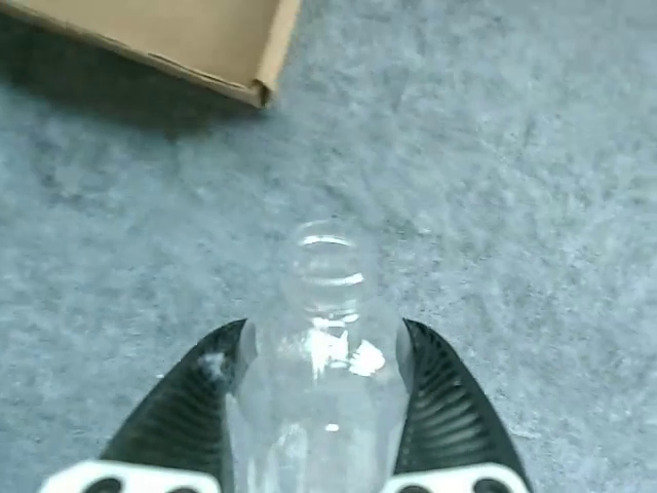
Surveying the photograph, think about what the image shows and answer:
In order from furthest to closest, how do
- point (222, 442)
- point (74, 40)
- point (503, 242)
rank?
point (503, 242) > point (74, 40) > point (222, 442)

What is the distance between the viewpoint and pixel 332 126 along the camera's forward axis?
0.607ft

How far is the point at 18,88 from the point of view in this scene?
0.168m

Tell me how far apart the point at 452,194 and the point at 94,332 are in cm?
15.5

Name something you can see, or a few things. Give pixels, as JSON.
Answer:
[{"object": "uncapped bottle", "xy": [326, 273]}]

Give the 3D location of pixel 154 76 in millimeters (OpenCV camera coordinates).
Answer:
(-69, -64, 174)

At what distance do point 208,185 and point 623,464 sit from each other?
23.3 cm

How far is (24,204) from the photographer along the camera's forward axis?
0.174 metres

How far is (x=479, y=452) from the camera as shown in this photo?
0.081 metres

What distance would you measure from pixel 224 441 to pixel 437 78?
158mm

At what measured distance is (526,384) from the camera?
0.696 feet

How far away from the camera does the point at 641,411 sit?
0.720 feet

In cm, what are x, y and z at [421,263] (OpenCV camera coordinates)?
(3.5, 0.7, 19.8)

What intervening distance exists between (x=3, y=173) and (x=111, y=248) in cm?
4.6

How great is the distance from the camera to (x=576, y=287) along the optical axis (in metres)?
0.207

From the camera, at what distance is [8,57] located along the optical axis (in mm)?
166

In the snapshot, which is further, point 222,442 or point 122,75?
point 122,75

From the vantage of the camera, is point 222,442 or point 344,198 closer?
point 222,442
